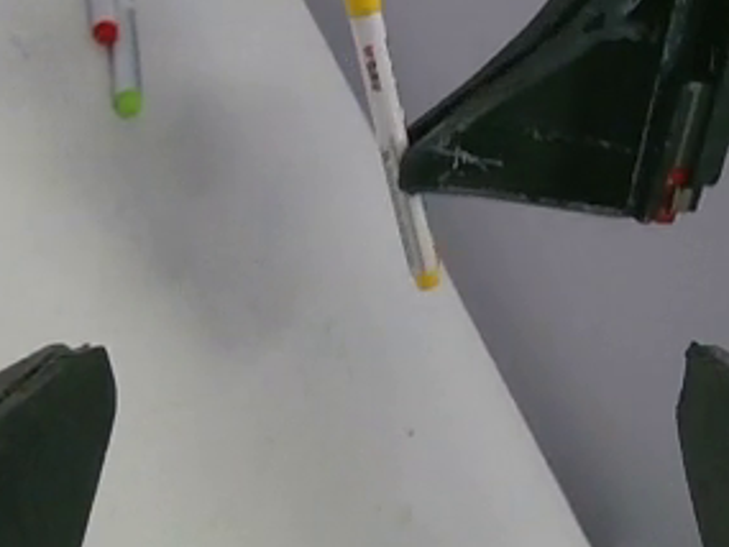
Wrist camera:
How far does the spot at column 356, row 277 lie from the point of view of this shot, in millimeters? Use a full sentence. The distance between the lens and the spot at column 356, row 277 is 524 mm.
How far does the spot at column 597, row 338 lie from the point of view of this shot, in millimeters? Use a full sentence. The distance between the lens and the spot at column 597, row 338 is 668 mm.
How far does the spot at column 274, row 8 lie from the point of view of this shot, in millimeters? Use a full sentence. The distance between the lens and the spot at column 274, row 8 is 580 mm.
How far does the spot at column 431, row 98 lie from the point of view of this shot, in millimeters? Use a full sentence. The distance between the lens and the spot at column 431, row 98 is 658 mm.
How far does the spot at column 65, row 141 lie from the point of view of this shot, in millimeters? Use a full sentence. The distance between the lens and the spot at column 65, row 141 is 362 mm.
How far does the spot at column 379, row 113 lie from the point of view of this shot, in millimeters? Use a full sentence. The distance between the lens and the spot at column 379, row 113 is 320 mm.
